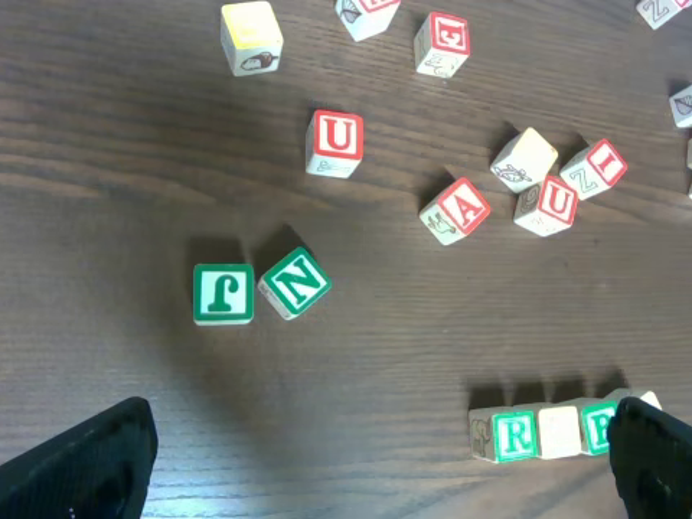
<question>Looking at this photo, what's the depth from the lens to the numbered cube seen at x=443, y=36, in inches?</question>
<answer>About 12.9 inches.</answer>
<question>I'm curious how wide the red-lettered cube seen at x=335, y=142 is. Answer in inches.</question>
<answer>About 1.4 inches.</answer>
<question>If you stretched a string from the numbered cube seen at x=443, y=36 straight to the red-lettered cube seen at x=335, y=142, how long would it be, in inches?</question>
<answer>About 4.7 inches.</answer>
